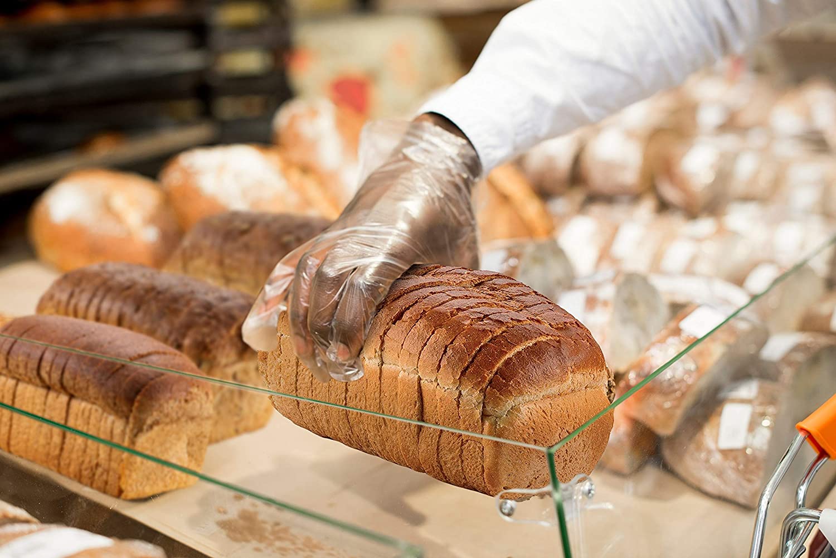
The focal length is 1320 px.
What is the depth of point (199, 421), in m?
0.809
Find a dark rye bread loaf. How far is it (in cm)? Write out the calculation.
Position in the image: (461, 383)
Edge pixels: (261, 370), (612, 391)
Apparent size = √((612 − 261)² + (391 − 370)²) = 352 px
Physical size ≈ 20.2 cm
Depth = focal length × physical size ÷ apparent size = 1320 × 20.2 ÷ 352 = 75.8 cm
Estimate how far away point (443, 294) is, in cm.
80.3
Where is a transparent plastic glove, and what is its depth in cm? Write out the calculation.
Position in the image: (373, 247)
Edge pixels: (267, 350), (463, 139)
Apparent size = √((463 − 267)² + (350 − 139)²) = 288 px
Physical size ≈ 18.5 cm
Depth = focal length × physical size ÷ apparent size = 1320 × 18.5 ÷ 288 = 84.8 cm
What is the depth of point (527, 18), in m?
1.000
